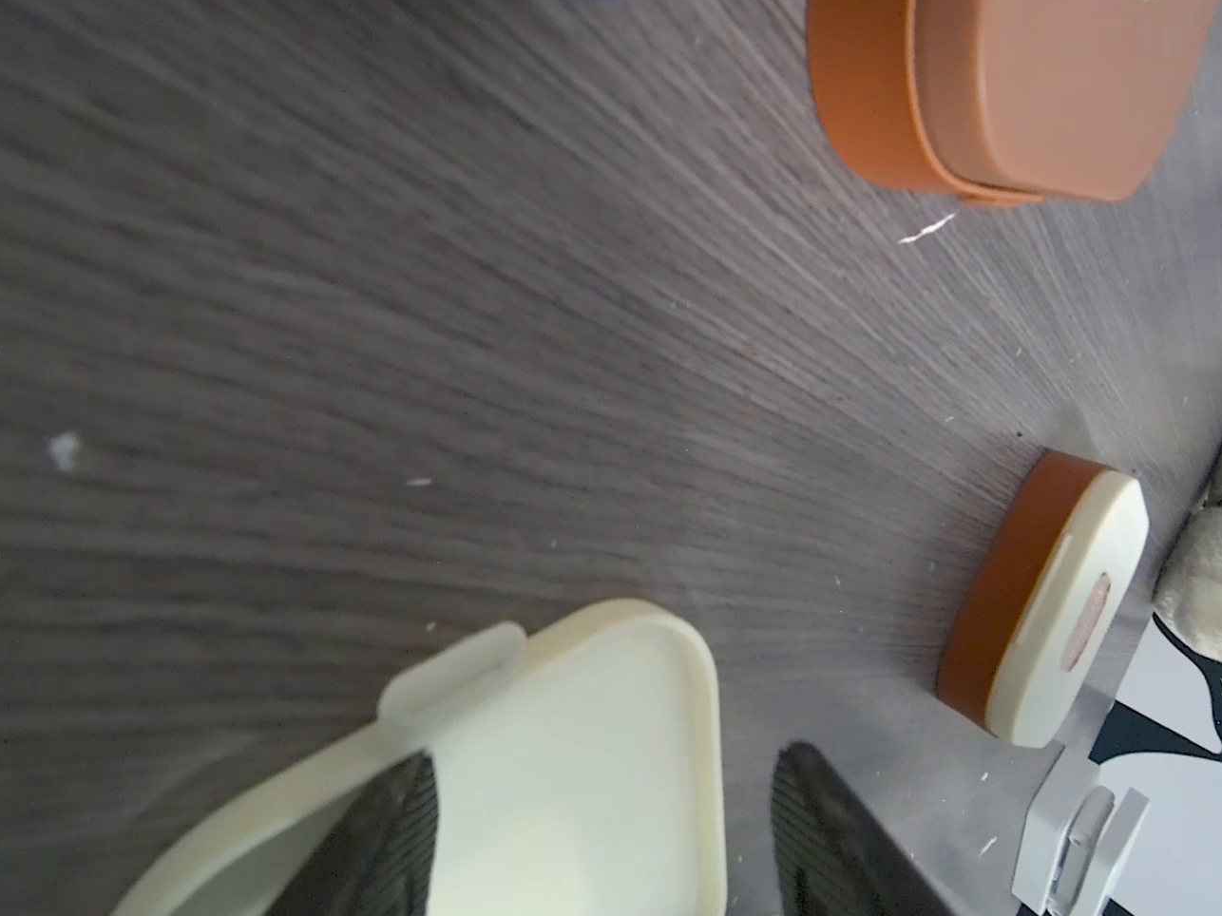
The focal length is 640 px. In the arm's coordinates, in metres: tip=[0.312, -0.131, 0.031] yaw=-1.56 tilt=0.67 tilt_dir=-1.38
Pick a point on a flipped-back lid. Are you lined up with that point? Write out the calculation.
Flipped-back lid: pixel (578, 860)
Going straight down, the gripper lands at: (528, 716)
Gap right in the picture: about 0.010 m
Gap up in the picture: about -0.039 m
Picture right, in the arm's axes = (cos(yaw), sin(yaw)) = (cos(-1.56), sin(-1.56)) = (0.011, -1.000)
Picture up, in the arm's axes = (-sin(yaw), cos(yaw)) = (1.000, 0.011)
Move = gap right * picture right + gap up * picture up = 0.010 * (0.011, -1.000) + (-0.039) * (1.000, 0.011) = (-0.039, -0.010) m
New position = tip + move = (0.312, -0.131) + (-0.039, -0.010) = (0.273, -0.141) m
Distance to move = sqrt((-0.039)^2 + (-0.010)^2) = 0.040 m
Lined up (within 0.02 m)? 0.040 >= 0.02, so no
